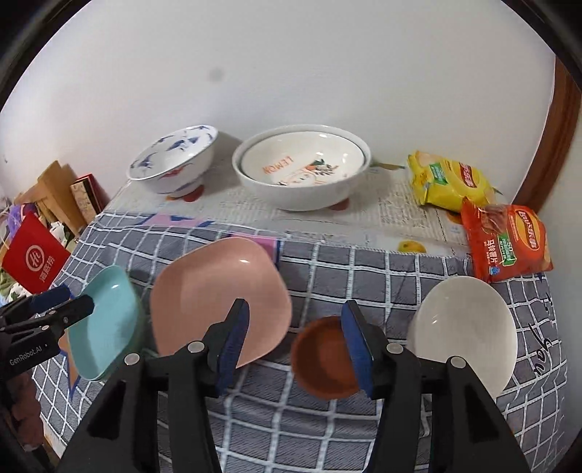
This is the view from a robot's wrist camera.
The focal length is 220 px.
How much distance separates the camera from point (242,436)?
142 mm
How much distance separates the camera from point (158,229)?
286 mm
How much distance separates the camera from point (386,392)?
61 mm
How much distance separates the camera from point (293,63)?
274 mm
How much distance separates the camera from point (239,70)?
290 mm
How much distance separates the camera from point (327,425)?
137 mm
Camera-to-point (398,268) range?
235 mm
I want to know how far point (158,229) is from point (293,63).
338 mm
